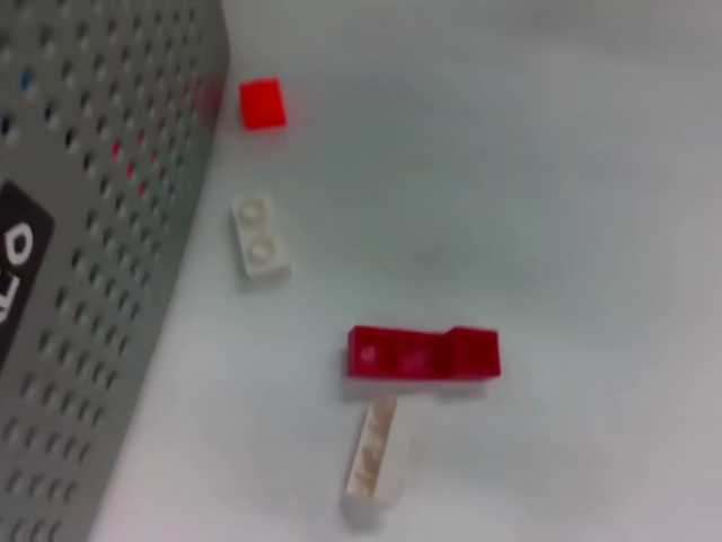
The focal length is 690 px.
Euclidean distance the long red block @ (x=423, y=353) to the surface at (x=368, y=246):
5 cm.
the long red block @ (x=423, y=353) camera distance:
23 cm.
the surface at (x=368, y=246) depth (from camera):
25 cm.
the surface at (x=439, y=148) depth estimate:
27 cm.
viewer distance to the surface at (x=599, y=298):
24 cm.
the surface at (x=379, y=68) depth from viewpoint:
28 cm.
